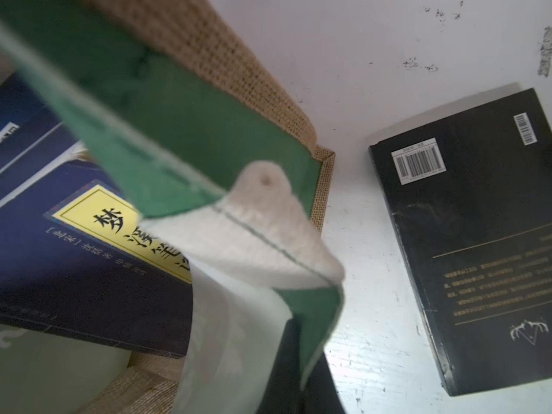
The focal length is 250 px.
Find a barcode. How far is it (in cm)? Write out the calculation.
Position in the image: (523, 123)
Edges: (519, 114), (531, 143)
Size in pixels = sqrt((531 - 519)^2 + (143 - 114)^2) = 31 px
Physical size: about 2.5 cm
Distance = focal length * physical size / size in pixels = 250 * 2.5 / 31 = 20.2 cm
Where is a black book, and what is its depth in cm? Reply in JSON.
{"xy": [525, 317], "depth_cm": 19.8}
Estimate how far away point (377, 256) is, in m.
0.232
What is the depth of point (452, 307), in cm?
20.7
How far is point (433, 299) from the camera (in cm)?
21.1
